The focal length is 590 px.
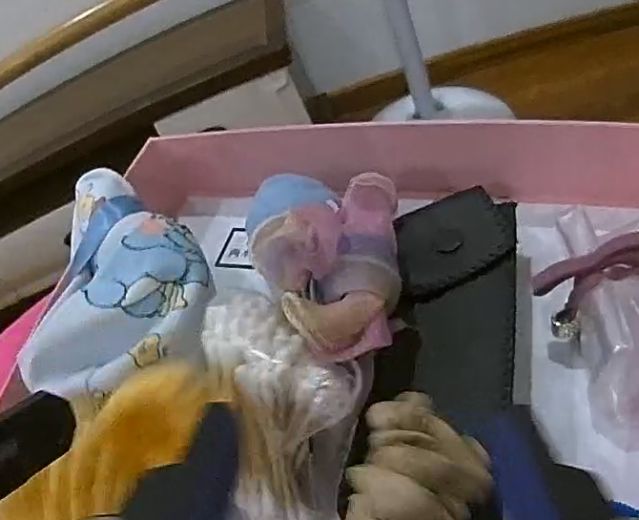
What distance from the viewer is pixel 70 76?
57.04 inches

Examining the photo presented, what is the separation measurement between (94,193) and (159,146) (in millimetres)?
73

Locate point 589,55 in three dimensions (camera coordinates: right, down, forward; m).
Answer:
(0.745, -0.578, 1.460)

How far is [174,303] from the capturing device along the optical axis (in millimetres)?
236

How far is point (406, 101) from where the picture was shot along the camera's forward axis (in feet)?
4.725

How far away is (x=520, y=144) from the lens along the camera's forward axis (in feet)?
0.815

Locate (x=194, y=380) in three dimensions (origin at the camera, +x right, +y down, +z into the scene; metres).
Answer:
(-0.045, 0.042, 0.203)

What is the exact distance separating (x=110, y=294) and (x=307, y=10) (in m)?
1.341

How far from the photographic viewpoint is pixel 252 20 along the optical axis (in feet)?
4.075

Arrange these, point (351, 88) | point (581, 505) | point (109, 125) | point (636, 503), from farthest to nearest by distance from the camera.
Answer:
point (351, 88), point (109, 125), point (636, 503), point (581, 505)

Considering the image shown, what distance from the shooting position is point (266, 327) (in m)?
0.204

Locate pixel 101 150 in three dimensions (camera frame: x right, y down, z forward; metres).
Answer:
(-0.496, -0.249, 1.264)

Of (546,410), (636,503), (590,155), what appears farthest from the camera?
(590,155)

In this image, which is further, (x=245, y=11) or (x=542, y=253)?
(x=245, y=11)

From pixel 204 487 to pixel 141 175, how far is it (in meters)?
0.272

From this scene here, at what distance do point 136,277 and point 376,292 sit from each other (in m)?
0.106

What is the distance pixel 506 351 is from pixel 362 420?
57mm

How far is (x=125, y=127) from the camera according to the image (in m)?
1.197

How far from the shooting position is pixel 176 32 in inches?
53.11

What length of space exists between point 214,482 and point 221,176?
260mm

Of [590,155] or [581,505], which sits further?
[590,155]

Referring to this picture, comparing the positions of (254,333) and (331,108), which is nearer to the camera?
(254,333)

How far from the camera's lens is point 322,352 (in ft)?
0.621
